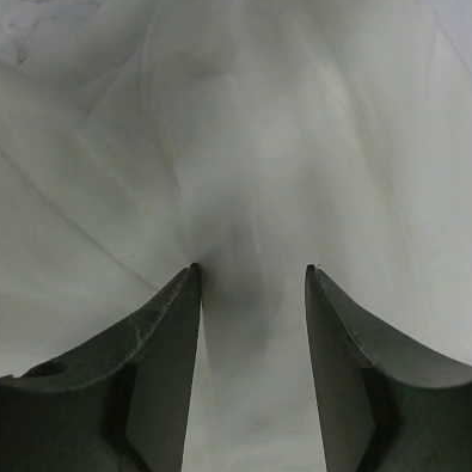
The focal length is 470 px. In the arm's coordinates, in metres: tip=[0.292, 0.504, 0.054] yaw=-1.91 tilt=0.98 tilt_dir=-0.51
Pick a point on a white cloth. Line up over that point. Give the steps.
White cloth: at (265, 112)
Spot straight below the gripper: (232, 278)
Gap right in the picture ≈ 0.011 m
Gap up in the picture ≈ 0.062 m
Picture right, in the arm's axes = (cos(yaw), sin(yaw)) = (cos(-1.91), sin(-1.91)) = (-0.333, -0.943)
Picture up, in the arm's axes = (-sin(yaw), cos(yaw)) = (0.943, -0.333)
Move = gap right · picture right + gap up · picture up = 0.011 · (-0.333, -0.943) + 0.062 · (0.943, -0.333) = (0.055, -0.031) m
Goal = tip + move = (0.292, 0.504) + (0.055, -0.031) = (0.347, 0.473) m
Distance to move = √(0.055² + (-0.031)²) = 0.063 m
Lined up already (within 0.02 m)? 0.063 ≥ 0.02, so no
